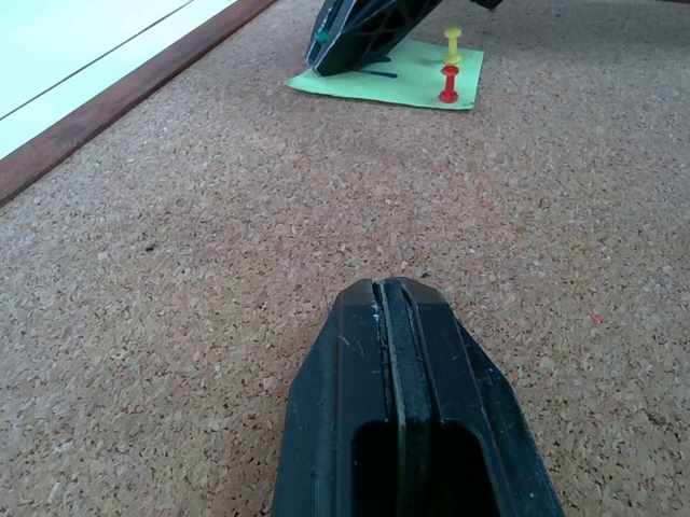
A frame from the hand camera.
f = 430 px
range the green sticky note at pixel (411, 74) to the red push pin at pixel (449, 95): 23 mm
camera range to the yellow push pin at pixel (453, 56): 184 mm
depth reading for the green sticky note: 177 mm
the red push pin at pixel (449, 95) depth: 163 mm
